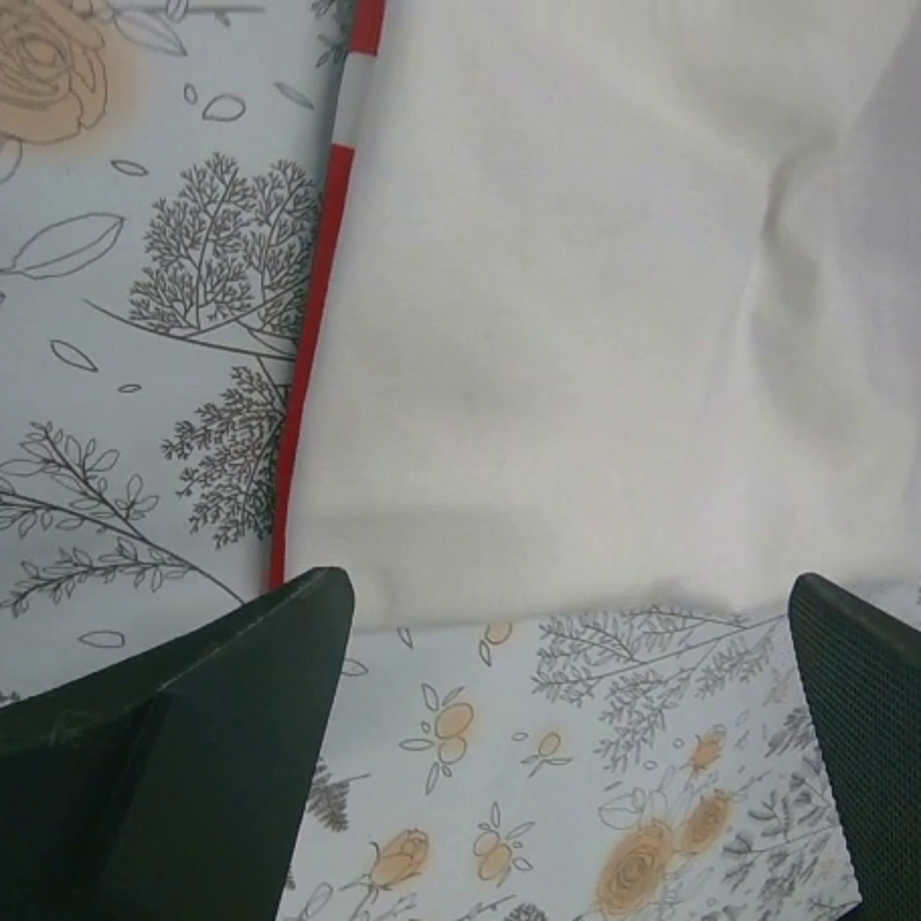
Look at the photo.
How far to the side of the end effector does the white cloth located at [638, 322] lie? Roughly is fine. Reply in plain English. 19mm right, more or less.
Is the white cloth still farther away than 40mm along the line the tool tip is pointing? Yes.
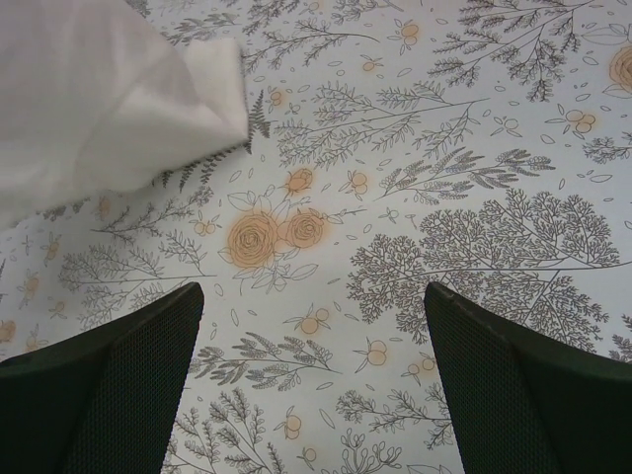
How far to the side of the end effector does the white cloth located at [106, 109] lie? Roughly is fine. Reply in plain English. 125mm left, more or less.
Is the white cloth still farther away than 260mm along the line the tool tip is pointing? No.
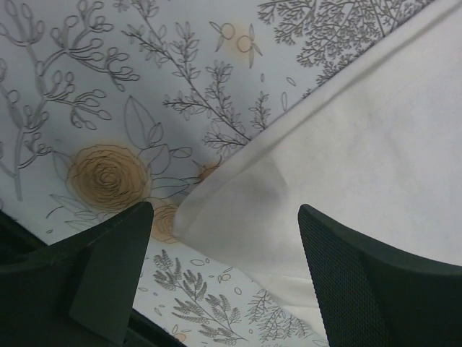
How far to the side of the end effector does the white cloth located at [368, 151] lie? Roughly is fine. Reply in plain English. 81mm right, more or less.
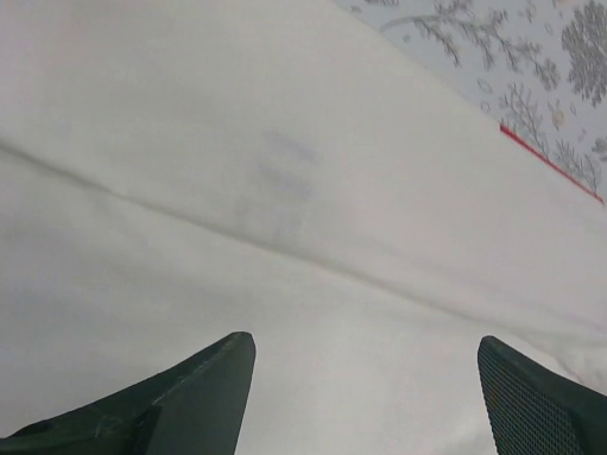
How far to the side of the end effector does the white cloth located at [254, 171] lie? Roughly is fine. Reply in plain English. 49mm left, more or less.
